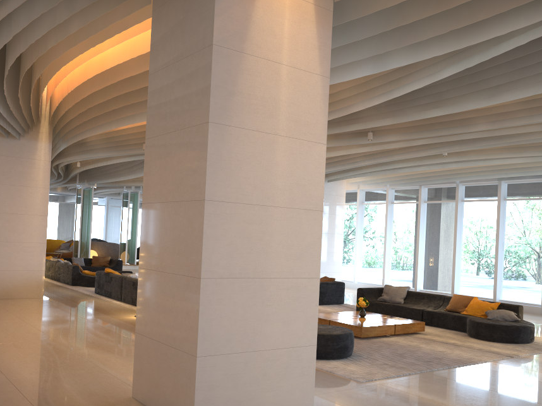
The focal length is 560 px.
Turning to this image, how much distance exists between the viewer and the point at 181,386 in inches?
180

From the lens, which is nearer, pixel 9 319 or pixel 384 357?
pixel 384 357

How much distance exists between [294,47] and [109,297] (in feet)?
32.2

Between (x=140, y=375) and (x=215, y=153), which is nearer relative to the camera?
(x=215, y=153)

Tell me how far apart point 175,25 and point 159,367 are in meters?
3.06

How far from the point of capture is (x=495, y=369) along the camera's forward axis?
7275 millimetres

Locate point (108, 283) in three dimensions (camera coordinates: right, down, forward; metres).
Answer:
(-3.83, 1.92, 13.35)

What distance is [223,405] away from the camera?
179 inches

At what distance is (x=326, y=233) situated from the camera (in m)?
17.9

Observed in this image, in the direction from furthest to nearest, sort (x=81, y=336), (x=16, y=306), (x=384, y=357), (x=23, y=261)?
(x=23, y=261) > (x=16, y=306) > (x=81, y=336) > (x=384, y=357)

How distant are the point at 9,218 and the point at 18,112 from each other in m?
2.62

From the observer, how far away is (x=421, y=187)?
17.4 m

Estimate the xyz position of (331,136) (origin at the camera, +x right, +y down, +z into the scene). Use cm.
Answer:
(118, -129, 1095)

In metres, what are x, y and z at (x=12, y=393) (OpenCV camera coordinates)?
(-2.46, 1.82, 5.35)

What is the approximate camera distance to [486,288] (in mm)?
15443

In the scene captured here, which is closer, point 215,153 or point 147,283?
point 215,153

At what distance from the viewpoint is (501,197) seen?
15135mm

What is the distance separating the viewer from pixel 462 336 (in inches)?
388

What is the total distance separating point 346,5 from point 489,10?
1.39m

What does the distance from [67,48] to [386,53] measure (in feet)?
13.0

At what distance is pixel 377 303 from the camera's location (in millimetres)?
12067

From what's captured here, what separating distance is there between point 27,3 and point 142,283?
301 centimetres

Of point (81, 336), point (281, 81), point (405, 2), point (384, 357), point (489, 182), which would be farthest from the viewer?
point (489, 182)
